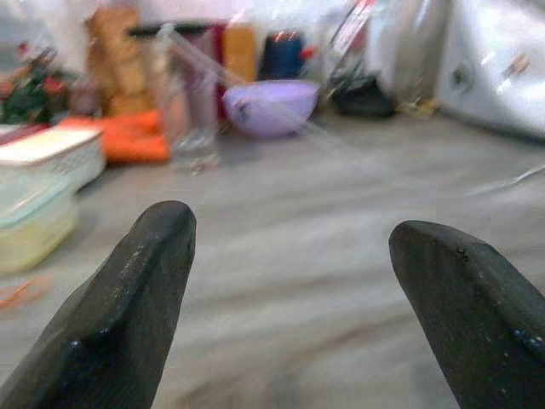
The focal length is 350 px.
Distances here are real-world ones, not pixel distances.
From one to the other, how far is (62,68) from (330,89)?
0.456 meters

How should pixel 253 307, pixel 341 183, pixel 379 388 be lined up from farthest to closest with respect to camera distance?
pixel 341 183 > pixel 253 307 > pixel 379 388

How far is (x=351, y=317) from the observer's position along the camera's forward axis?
21.2 centimetres

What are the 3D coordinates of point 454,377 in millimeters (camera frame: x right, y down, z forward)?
(38, 37, 73)

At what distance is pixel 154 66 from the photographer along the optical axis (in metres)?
0.353

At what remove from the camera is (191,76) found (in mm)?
380

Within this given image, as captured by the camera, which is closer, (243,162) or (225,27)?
(243,162)

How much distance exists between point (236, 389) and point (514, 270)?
0.496 feet

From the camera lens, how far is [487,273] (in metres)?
0.068

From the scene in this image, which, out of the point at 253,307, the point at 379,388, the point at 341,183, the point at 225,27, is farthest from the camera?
the point at 225,27

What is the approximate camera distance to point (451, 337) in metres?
0.074

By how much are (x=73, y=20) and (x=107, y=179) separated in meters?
0.321

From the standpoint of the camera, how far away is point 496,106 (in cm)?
42.3

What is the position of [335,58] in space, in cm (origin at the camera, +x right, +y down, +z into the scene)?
(10.6, -25.6, 62.0)

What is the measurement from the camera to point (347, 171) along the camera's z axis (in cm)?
40.5

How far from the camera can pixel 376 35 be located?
58.9 cm

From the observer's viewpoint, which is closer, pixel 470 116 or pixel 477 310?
pixel 477 310

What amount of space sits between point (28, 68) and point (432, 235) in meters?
0.657

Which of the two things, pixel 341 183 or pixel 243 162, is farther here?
pixel 243 162

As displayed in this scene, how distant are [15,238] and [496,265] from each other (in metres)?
0.312

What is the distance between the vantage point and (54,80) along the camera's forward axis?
0.551 m

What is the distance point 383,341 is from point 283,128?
38.2 centimetres

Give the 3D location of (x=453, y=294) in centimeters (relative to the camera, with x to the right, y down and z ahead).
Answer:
(3.8, 2.0, 7.4)
